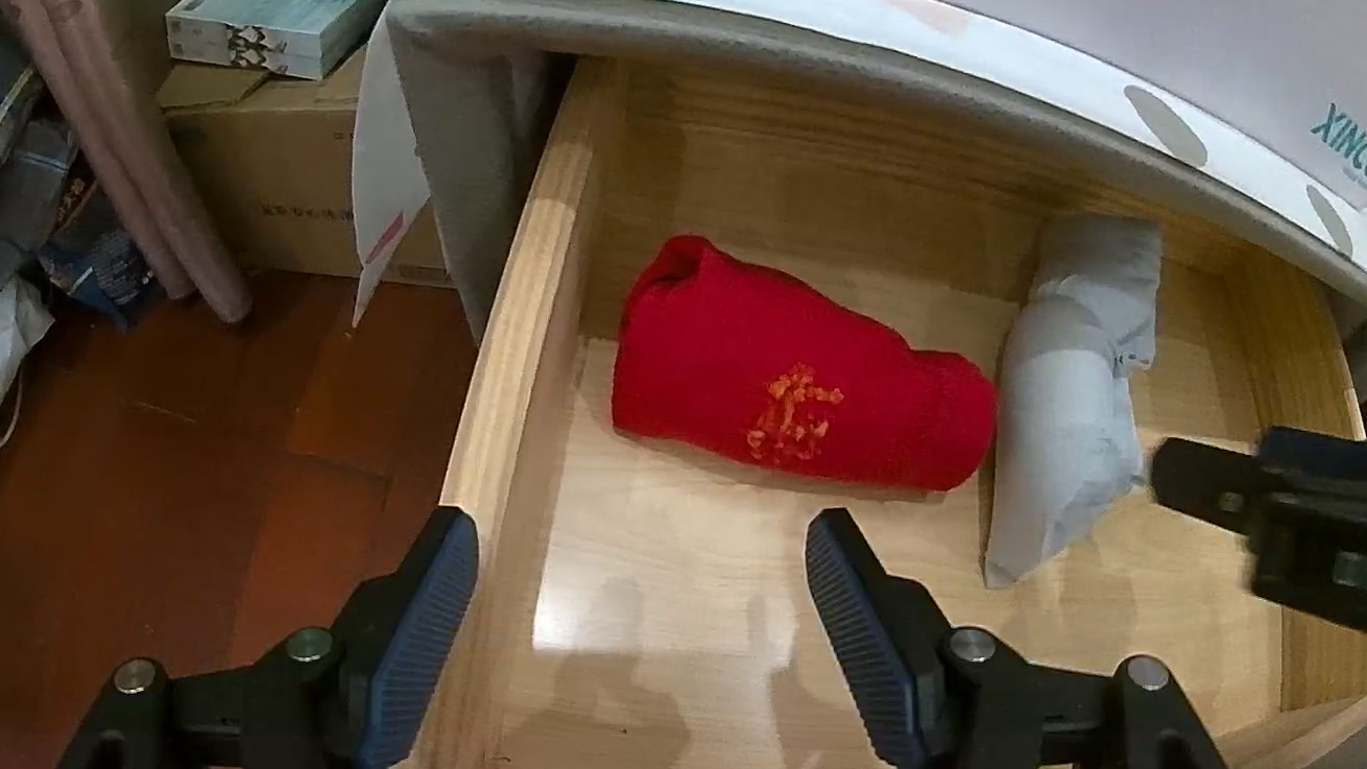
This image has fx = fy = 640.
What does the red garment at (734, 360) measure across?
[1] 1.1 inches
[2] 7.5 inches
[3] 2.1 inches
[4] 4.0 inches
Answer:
[3]
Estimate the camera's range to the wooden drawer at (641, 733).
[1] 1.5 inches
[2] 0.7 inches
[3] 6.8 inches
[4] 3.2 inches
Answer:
[3]
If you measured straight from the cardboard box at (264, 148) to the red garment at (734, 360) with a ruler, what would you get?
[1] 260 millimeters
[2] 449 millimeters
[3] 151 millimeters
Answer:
[2]
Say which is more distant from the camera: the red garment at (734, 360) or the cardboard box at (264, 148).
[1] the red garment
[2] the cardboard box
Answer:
[2]
